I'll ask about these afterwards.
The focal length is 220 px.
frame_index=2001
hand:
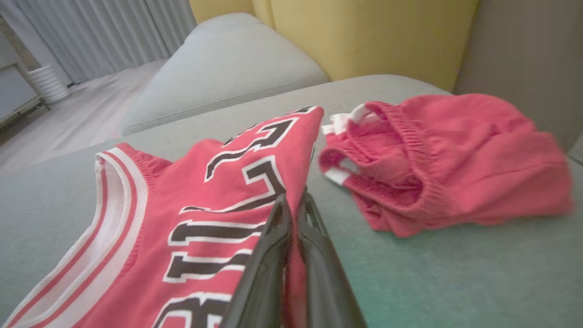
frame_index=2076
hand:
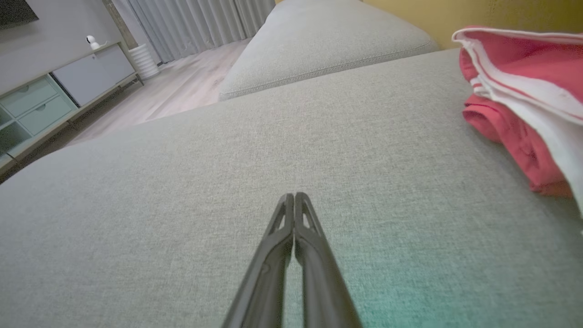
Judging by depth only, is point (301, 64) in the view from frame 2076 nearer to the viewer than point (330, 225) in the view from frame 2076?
No.
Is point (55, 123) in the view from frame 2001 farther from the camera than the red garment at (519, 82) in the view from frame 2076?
Yes.
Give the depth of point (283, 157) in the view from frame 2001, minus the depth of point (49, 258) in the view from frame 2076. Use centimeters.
-9.7
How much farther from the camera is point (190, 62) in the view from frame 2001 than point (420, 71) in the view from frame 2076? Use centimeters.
50.0
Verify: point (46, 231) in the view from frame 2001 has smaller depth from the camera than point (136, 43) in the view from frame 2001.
Yes.
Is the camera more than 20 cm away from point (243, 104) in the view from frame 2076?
Yes.
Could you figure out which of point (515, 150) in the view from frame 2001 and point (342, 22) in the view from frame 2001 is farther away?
point (342, 22) in the view from frame 2001
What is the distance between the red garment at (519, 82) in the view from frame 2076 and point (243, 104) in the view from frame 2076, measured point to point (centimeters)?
29.3
